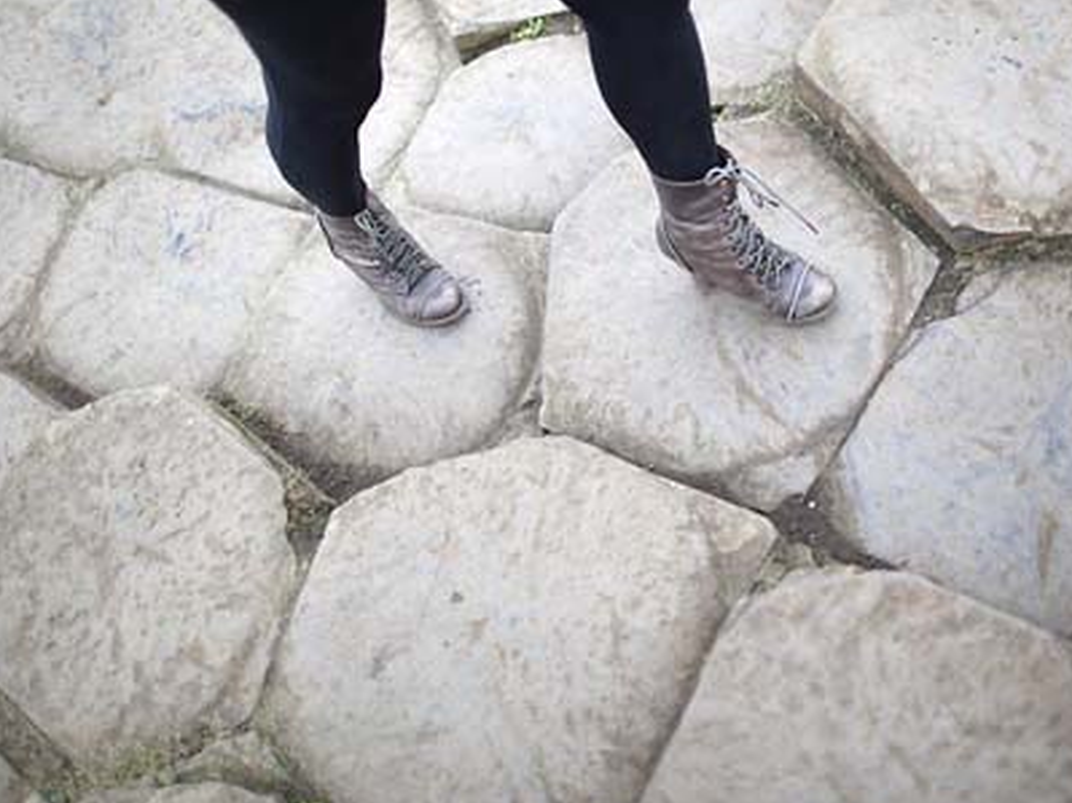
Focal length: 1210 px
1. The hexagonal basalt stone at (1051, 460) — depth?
I'd estimate 127.1 centimetres.
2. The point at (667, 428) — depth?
I'd estimate 135.5 centimetres.
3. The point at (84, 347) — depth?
I'd estimate 157.3 centimetres.
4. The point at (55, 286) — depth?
I'd estimate 163.0 centimetres.
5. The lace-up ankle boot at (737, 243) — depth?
I'd estimate 131.7 centimetres.
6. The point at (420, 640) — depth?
I'd estimate 125.5 centimetres.
